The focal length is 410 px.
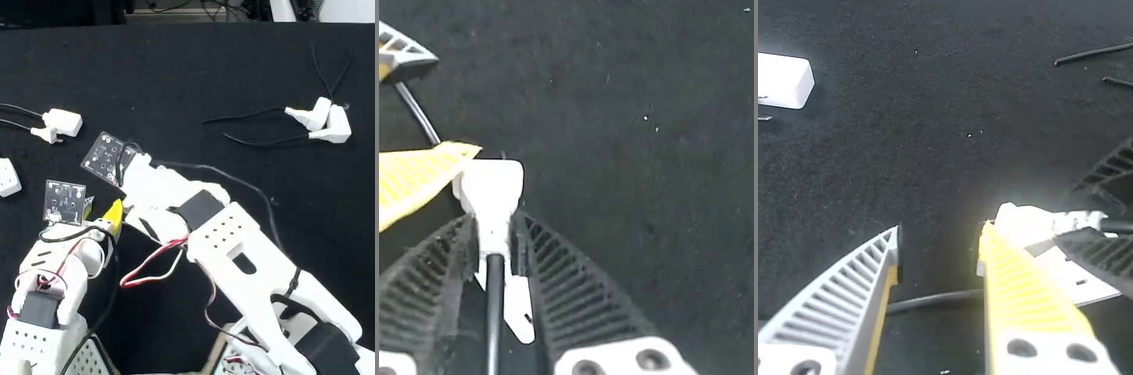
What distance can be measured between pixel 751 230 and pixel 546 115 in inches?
5.12

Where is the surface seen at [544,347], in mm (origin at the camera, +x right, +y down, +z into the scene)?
(-5, 32, 84)

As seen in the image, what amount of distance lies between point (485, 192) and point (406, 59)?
0.048 metres

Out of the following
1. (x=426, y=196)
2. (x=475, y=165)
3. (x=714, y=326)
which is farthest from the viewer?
(x=714, y=326)

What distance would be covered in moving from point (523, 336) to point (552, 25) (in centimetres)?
15.2

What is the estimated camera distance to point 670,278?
0.741 feet

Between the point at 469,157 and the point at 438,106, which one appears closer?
the point at 469,157

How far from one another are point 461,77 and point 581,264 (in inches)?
5.04

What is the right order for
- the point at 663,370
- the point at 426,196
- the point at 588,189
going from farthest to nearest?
the point at 588,189
the point at 426,196
the point at 663,370

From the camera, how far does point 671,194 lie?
22.6 centimetres

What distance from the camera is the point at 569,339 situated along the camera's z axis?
3.22 inches

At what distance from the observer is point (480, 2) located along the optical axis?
19.6cm

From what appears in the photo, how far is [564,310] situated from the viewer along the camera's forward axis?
0.291 ft

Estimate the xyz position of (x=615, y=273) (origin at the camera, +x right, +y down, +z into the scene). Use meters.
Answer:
(0.024, 0.044, 0.217)

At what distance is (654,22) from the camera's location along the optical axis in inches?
8.78

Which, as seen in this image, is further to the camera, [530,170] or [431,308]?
[530,170]

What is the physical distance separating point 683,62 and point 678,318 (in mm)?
136

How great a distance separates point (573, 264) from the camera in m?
0.103

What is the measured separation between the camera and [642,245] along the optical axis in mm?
221

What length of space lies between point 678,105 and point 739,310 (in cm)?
11.5

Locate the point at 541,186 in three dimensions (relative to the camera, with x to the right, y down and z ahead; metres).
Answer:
(-0.012, 0.000, 0.206)

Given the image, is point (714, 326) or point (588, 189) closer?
point (588, 189)

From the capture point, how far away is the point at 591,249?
0.213m
